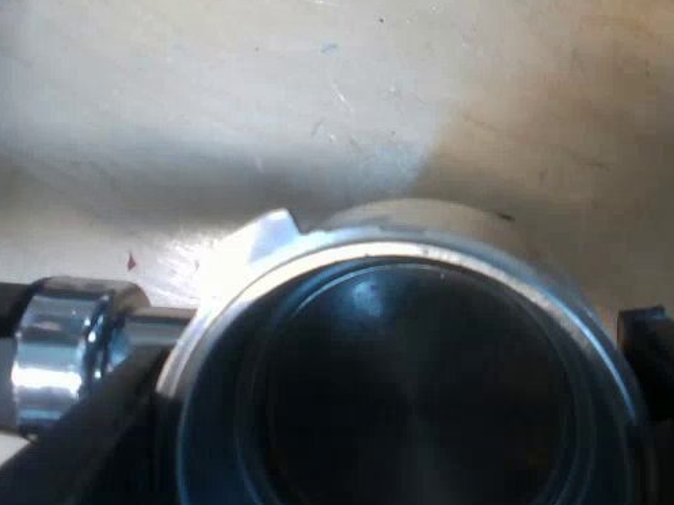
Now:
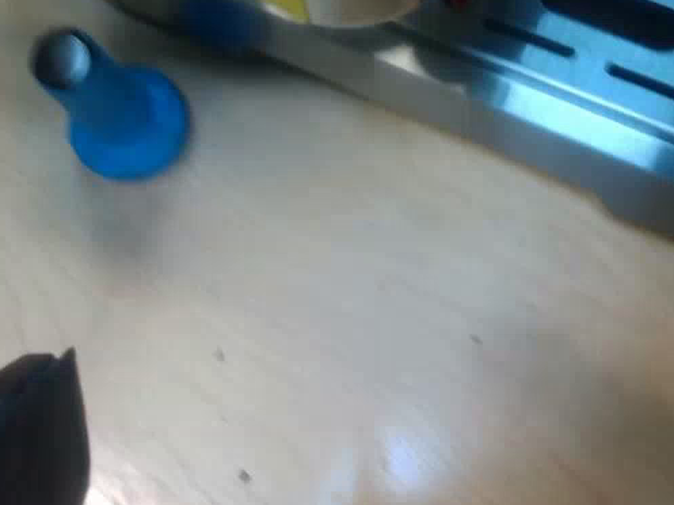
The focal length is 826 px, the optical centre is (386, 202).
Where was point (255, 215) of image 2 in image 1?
[151, 49]
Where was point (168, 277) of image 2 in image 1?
[43, 158]
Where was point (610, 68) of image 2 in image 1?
out of view
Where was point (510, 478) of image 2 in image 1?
hidden
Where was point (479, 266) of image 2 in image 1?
[515, 106]
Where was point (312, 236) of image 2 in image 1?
[244, 78]
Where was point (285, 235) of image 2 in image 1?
[203, 79]
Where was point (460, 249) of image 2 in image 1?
[482, 79]
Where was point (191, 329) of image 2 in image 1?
[92, 232]
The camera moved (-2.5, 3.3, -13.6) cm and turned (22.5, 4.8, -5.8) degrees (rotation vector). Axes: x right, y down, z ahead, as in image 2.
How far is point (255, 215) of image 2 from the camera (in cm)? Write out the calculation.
In image 1: (151, 49)
Lens distortion: small
Without the rotation = (151, 49) rotated by (-22.5, -4.8, 5.8) degrees = (74, 350)
Disparity in x = 74 - 255 = -181 px
Pixels from centre = 74 - 386 = -312 px
Depth = (focal length · move right - pixels from centre · move ahead) / disparity = (826 · (-2.5) - (-312) · (-13.6)) / (-181) = (-2065 - 4243.2) / (-181) = -6308.2 / (-181) = 34.9 cm
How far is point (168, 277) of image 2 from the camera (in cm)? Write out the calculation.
In image 1: (43, 158)
Lens distortion: small
Without the rotation = (43, 158) rotated by (-22.5, -4.8, 5.8) degrees = (-73, 455)
Disparity in x = -73 - 168 = -241 px
Pixels from centre = -73 - 386 = -459 px
Depth = (focal length · move right - pixels from centre · move ahead) / disparity = (826 · (-2.5) - (-459) · (-13.6)) / (-241) = (-2065 - 6242.4) / (-241) = -8307.4 / (-241) = 34.5 cm
